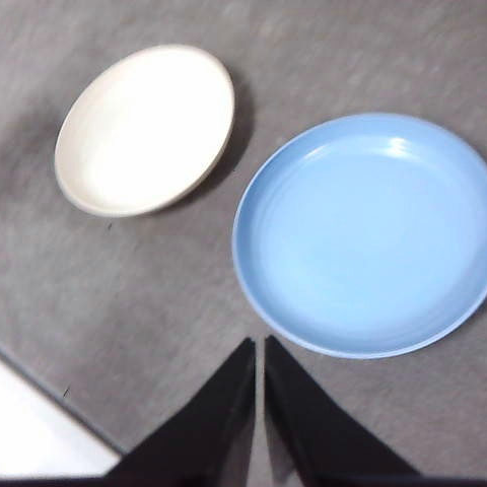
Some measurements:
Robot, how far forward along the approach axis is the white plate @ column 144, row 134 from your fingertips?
Still 387 millimeters.

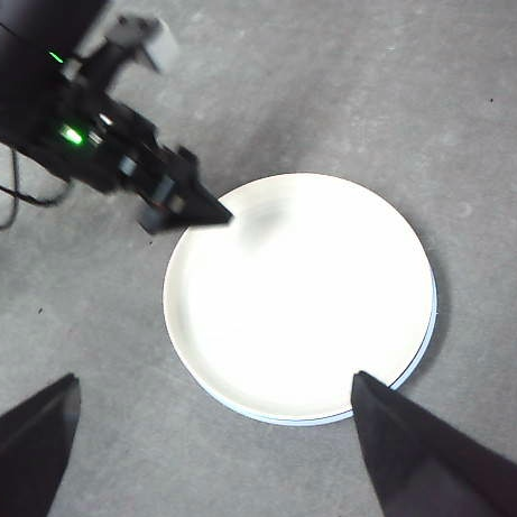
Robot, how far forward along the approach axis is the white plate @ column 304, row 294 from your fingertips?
Still 269 millimeters.

